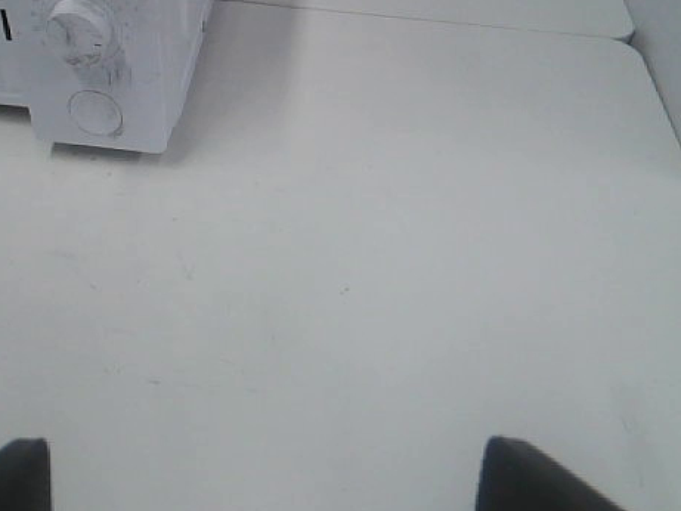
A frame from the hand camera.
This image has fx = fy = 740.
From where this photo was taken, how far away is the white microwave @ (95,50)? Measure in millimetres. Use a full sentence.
Seen from the camera, the white microwave @ (95,50) lies at a depth of 440 millimetres.
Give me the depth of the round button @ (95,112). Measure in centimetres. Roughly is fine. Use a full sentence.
The round button @ (95,112) has a depth from the camera of 49 centimetres.
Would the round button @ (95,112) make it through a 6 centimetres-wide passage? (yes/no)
Yes.
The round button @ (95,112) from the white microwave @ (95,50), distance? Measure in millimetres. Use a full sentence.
In the real scene, the round button @ (95,112) and the white microwave @ (95,50) are separated by 61 millimetres, point to point.
